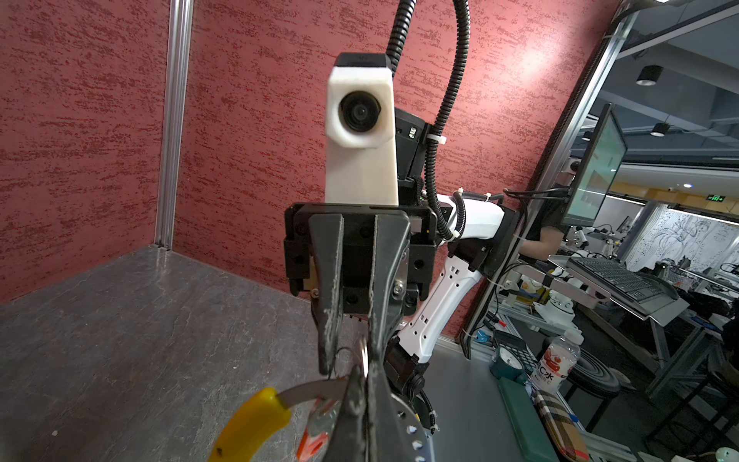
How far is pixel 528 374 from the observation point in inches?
30.31

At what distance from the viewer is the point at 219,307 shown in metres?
0.654

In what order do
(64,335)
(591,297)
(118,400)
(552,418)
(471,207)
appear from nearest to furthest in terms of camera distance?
(471,207)
(118,400)
(64,335)
(552,418)
(591,297)

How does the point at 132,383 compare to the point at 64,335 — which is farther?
the point at 64,335

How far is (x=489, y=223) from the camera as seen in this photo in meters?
0.410

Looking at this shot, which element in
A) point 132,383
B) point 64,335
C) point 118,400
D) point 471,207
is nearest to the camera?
point 471,207

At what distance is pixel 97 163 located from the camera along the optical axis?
589 mm

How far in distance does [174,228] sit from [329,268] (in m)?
0.941

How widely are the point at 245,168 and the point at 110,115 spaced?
296 mm

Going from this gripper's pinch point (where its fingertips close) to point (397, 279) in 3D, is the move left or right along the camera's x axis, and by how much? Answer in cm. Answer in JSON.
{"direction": "right", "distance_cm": 2.0}

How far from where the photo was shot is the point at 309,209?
0.170 m

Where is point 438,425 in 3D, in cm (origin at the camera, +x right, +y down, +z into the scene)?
(15.4, 39.1, 55.4)

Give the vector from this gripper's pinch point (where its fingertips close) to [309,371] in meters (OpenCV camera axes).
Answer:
(-0.125, 0.241, 0.477)

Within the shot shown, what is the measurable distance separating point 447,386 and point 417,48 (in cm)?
79.8

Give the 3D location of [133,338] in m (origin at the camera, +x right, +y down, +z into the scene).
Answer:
(-0.457, 0.200, 0.508)

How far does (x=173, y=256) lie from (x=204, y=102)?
425 mm

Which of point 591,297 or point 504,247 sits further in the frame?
point 591,297

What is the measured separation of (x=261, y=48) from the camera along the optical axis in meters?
0.680

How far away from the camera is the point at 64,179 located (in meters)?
0.535

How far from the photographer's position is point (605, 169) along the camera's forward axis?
24.81 inches

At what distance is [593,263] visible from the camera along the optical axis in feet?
1.887

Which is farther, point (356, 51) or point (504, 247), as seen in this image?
point (356, 51)

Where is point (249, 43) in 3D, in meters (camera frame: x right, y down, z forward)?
(-0.305, -0.455, 0.679)

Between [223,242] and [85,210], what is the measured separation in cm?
31.8

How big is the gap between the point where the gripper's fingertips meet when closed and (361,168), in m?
0.108

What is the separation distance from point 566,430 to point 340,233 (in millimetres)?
779

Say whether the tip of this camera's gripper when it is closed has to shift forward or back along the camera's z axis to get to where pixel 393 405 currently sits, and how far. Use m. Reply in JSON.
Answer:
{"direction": "back", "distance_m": 0.021}
